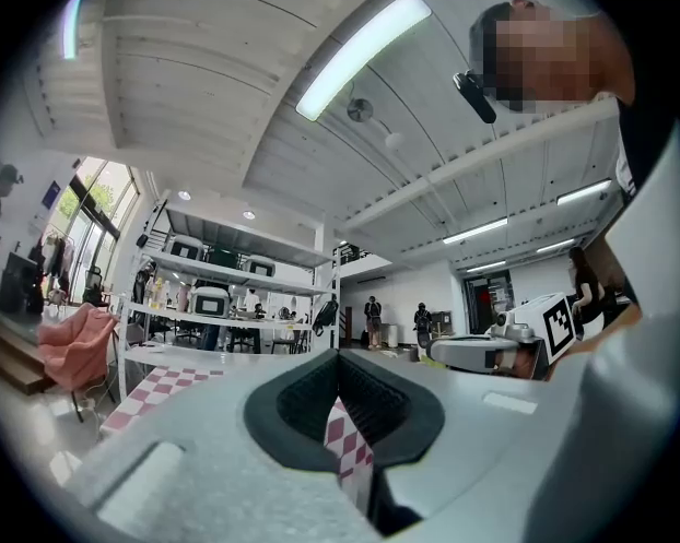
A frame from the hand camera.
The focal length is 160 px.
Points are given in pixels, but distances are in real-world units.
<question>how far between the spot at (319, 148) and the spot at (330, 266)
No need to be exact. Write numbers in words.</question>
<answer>One hundred thirty-two centimetres</answer>
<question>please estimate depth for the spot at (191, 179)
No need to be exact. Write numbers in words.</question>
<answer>One hundred thirty-two centimetres</answer>
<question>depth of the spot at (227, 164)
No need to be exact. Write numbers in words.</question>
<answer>One hundred forty-nine centimetres</answer>
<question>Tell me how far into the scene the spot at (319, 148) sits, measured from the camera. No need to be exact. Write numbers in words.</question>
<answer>One hundred forty-three centimetres</answer>
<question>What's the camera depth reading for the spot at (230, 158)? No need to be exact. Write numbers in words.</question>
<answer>One hundred forty-four centimetres</answer>
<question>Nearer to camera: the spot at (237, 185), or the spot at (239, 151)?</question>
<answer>The spot at (239, 151)</answer>
